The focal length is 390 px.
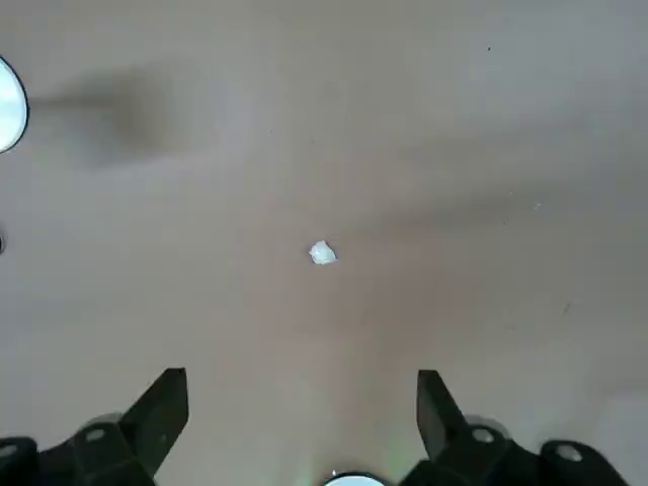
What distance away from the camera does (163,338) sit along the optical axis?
24.06 inches

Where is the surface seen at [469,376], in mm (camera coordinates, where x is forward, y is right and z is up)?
(632, 232, -206)

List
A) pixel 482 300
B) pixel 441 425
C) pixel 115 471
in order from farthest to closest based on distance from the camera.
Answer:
pixel 482 300
pixel 441 425
pixel 115 471

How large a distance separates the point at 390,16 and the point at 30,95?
0.475 meters

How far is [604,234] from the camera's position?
564 millimetres

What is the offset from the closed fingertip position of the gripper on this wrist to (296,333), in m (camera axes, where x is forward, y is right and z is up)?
(0.452, -0.038, -0.081)

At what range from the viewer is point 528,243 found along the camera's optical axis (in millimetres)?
568

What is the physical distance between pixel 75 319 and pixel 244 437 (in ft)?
1.094

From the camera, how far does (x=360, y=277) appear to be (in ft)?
1.906

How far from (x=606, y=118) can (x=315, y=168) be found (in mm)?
395

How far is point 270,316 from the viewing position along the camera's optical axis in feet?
1.966

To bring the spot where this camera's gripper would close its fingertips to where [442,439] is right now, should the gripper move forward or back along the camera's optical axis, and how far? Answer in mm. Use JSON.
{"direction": "back", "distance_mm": 48}

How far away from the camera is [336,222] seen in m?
0.557

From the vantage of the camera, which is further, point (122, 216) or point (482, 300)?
point (482, 300)

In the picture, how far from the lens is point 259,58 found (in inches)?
19.55

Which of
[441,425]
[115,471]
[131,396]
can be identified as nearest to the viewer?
[115,471]

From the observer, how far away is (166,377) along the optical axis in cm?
12.9

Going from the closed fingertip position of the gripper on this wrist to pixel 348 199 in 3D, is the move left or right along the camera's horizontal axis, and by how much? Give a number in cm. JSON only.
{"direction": "right", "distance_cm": 4.0}

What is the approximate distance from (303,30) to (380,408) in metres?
0.573

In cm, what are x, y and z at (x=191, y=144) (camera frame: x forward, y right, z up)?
(52.7, -18.0, 14.1)

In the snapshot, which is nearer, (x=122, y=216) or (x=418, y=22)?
(x=418, y=22)

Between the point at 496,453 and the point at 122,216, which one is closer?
the point at 496,453

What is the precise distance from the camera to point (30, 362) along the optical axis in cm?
62.4

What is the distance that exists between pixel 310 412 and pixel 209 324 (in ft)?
0.734

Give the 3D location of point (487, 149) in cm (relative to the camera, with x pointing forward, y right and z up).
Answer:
(53.0, 21.9, 13.5)

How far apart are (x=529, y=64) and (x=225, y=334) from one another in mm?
568

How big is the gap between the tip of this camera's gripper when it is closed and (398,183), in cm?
42.5
